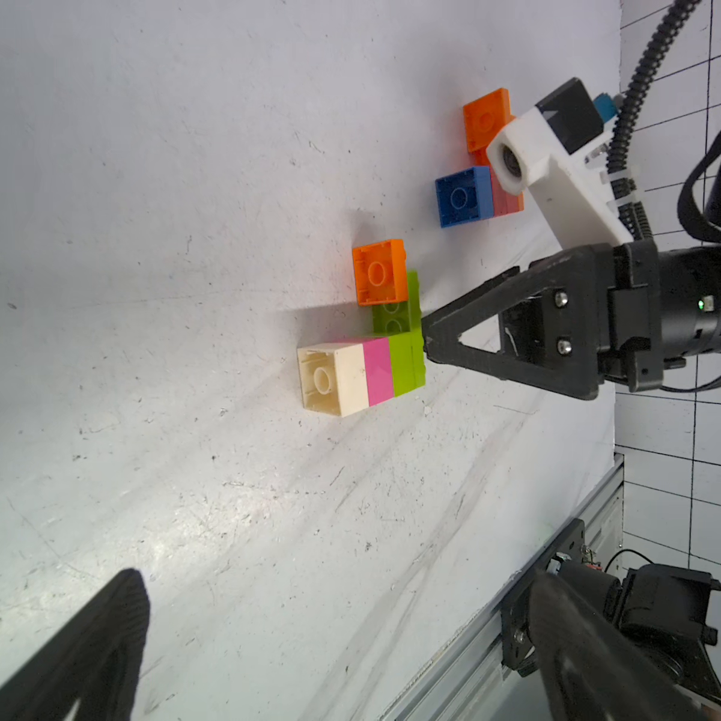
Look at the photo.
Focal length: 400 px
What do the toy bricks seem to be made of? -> Plastic
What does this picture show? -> A black robot gripper reaches in from the right toward colourful toy building bricks on a pale, marble-patterned surface.
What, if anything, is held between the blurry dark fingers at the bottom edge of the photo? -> Nothing is held between them.
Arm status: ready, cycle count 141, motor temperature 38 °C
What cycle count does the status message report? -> The cycle count is 141.
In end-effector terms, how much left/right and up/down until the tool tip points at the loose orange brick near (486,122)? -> Right by 107 mm; up by 101 mm.
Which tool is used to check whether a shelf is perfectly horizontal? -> A spirit level
